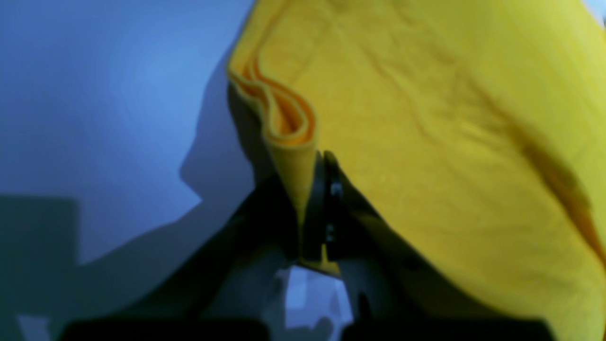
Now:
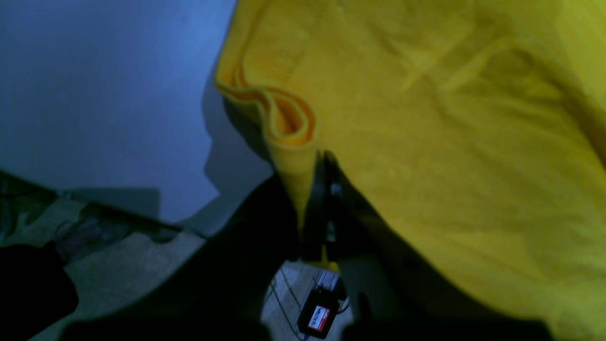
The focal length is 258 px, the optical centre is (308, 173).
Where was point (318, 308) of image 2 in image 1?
out of view
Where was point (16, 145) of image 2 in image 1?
out of view
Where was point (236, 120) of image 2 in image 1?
moved
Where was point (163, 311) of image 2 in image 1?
on the gripper
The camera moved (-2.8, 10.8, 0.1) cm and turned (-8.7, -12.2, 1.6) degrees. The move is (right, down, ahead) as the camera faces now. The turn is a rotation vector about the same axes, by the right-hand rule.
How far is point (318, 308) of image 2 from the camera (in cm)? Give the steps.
In image 1: out of view, so can't triangulate
Depth ≈ 78.5 cm
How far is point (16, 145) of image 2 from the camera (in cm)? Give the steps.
In image 1: out of view, so can't triangulate
Depth ≈ 11.1 cm
